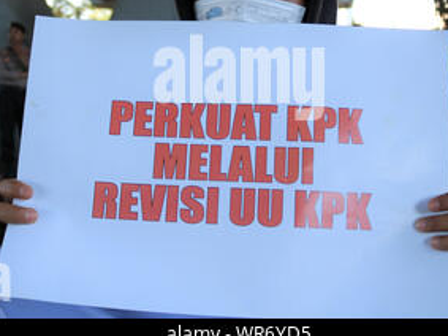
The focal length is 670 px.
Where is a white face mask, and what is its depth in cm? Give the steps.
Location: (247, 8)
Edges: (195, 7), (304, 10)
Apparent span = sqrt((304 - 195)^2 + (10 - 7)^2) = 109 px
Actual span: about 14.7 cm
Distance from the camera = focal length * actual span / apparent span = 670 * 14.7 / 109 = 90.4 cm
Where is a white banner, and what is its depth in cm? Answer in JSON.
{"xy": [235, 170], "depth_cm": 71.3}
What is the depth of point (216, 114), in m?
0.722
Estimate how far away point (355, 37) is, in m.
0.723
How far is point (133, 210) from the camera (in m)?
0.704
